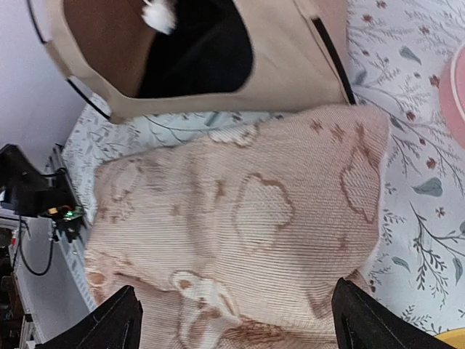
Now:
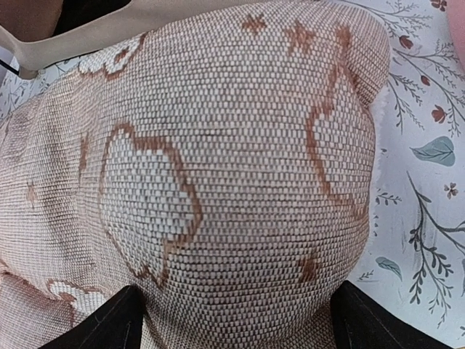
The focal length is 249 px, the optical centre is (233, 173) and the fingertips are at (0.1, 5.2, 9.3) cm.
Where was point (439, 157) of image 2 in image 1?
[431, 191]
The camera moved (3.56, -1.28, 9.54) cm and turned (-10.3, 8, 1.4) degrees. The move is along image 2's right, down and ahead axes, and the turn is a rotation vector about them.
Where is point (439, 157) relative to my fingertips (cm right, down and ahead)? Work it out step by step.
Same point in image 1: (431, 191)
Lens distortion: too large to triangulate
Estimated depth ≈ 11.9 cm
Right of the camera ≈ 13.0 cm
Down from the camera ≈ -1.0 cm
From the fingertips = (right, down, depth) - fingertips = (13.0, -1.0, 11.9) - (0.1, 5.2, 9.3) = (12.9, -6.2, 2.6) cm
Between the fingers? no
